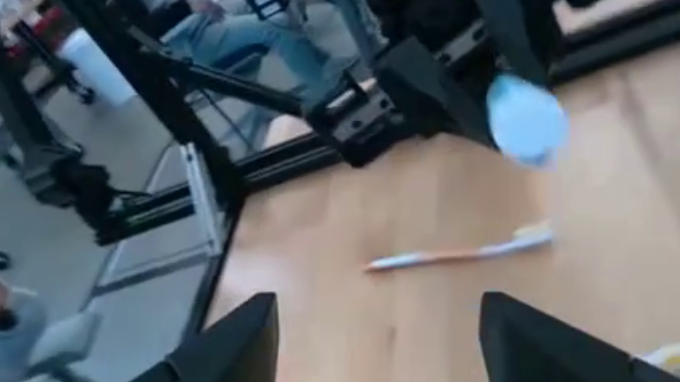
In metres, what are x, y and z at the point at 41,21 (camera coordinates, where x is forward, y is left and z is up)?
(4.474, 2.533, 1.429)

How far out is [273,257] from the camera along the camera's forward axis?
24.10 inches

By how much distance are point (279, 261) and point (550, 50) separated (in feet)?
1.313

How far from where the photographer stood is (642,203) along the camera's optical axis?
0.428 metres

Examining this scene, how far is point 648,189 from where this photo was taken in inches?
17.12

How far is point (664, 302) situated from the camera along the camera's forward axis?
1.180 ft

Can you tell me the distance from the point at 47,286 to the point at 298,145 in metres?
2.637

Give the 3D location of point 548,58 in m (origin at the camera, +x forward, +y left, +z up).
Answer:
(0.273, -0.107, 0.067)

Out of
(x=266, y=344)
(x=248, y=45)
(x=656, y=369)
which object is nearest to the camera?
(x=656, y=369)

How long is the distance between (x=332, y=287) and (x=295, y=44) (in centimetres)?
177.9

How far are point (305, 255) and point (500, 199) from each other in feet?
0.721

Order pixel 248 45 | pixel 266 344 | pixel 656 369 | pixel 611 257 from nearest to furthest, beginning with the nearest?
pixel 656 369 → pixel 266 344 → pixel 611 257 → pixel 248 45

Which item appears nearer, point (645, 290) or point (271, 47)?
point (645, 290)

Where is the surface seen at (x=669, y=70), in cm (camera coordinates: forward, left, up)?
(52.6, -32.8, 12.0)

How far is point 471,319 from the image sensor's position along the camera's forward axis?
423 mm

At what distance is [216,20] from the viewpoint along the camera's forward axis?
2.099 m

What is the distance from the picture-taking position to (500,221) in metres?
0.486

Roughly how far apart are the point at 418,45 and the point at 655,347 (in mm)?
257

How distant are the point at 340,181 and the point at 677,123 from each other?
360mm

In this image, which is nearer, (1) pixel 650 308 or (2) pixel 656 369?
(2) pixel 656 369

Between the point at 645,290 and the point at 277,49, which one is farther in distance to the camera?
the point at 277,49

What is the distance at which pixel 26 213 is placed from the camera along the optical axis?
3795 millimetres

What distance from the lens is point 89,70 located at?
176.02 inches
